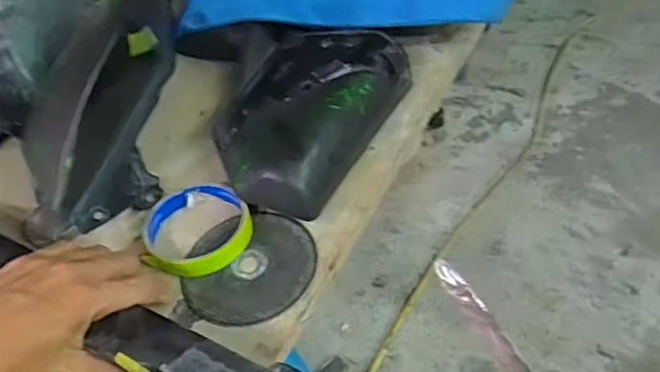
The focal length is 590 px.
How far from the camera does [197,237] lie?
482mm

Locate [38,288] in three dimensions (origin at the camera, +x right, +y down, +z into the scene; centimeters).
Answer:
(-17.8, 6.2, 35.8)

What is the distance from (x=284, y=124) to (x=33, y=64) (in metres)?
0.255

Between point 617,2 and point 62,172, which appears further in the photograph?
point 617,2

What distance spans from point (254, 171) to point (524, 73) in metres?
0.920

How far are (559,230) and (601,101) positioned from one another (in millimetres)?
402

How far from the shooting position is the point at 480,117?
1166 mm

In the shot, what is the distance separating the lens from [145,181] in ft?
1.685

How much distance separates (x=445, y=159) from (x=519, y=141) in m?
0.147

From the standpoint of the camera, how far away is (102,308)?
14.43 inches

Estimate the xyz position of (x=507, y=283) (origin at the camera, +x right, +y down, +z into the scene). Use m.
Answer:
(0.234, 0.128, 0.777)

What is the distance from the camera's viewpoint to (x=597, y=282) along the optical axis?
2.883 ft

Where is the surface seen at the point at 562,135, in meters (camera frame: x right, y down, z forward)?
(0.437, -0.095, 1.106)

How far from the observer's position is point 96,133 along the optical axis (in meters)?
0.470

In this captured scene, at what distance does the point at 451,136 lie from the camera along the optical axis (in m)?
1.121

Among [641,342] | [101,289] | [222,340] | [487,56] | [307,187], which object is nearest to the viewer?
[101,289]

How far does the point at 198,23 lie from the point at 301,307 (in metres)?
0.356

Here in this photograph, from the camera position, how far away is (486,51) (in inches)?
50.50

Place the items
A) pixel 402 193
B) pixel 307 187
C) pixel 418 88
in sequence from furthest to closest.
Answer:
pixel 402 193 → pixel 418 88 → pixel 307 187

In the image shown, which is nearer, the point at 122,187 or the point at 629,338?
the point at 122,187

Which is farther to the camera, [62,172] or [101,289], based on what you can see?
[62,172]

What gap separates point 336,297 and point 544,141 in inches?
19.64

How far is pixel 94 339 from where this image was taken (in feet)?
1.236
